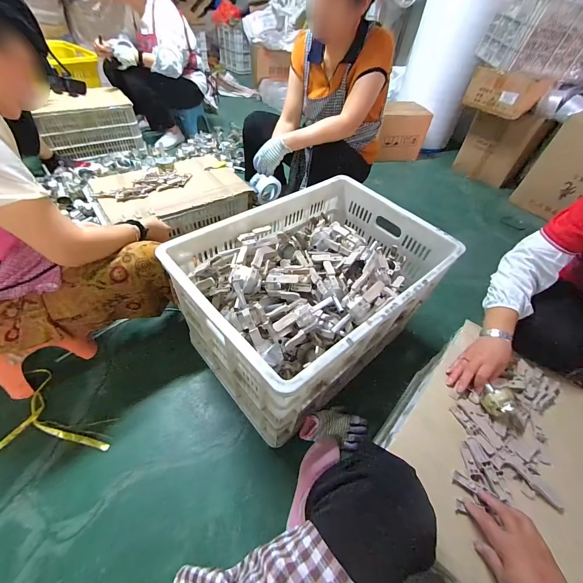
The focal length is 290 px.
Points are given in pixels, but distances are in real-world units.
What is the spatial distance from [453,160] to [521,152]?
1.492 ft

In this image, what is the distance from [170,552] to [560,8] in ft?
8.348

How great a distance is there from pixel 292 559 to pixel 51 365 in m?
0.897

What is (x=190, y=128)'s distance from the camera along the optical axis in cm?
205.6

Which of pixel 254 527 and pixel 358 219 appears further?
pixel 358 219

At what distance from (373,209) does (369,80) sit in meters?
0.403

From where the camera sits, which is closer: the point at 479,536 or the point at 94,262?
the point at 479,536

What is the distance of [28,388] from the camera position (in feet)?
2.634

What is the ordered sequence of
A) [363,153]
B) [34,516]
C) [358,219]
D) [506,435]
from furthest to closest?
[363,153] → [358,219] → [34,516] → [506,435]

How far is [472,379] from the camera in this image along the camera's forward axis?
61.9 cm

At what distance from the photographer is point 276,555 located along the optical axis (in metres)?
0.354

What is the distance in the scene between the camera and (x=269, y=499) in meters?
0.716

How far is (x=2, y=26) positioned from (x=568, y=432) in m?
1.335

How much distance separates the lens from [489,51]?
5.359 feet

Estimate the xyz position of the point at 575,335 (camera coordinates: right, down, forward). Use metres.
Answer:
(0.796, 0.124, 0.799)

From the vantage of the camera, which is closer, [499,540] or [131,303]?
[499,540]

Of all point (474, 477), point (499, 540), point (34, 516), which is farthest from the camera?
point (34, 516)

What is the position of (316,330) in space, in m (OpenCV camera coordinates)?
(0.062, 0.098, 0.711)

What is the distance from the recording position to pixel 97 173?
136.8 centimetres

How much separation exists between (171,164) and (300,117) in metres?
0.567

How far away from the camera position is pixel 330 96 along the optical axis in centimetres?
108.0

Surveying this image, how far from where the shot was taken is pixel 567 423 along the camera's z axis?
60.9 centimetres

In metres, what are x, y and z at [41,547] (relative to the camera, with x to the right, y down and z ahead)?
(-0.540, 0.552, 0.618)
